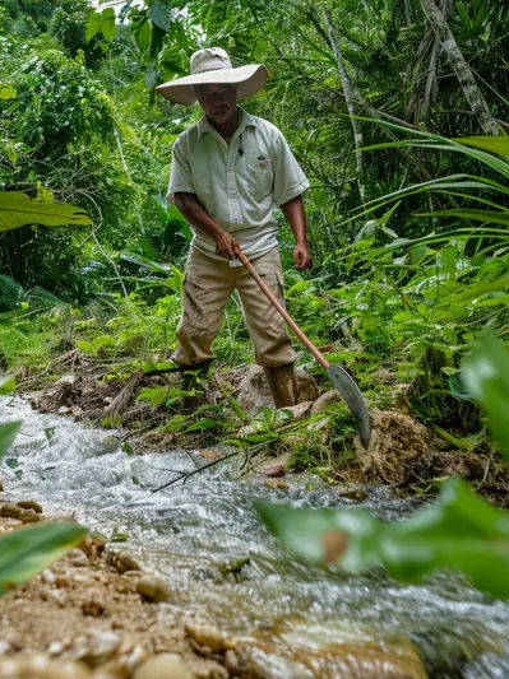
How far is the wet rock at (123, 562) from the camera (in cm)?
136.5
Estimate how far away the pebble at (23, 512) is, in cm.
170.2
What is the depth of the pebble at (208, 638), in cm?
97.5
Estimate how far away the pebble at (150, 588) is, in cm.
119.0
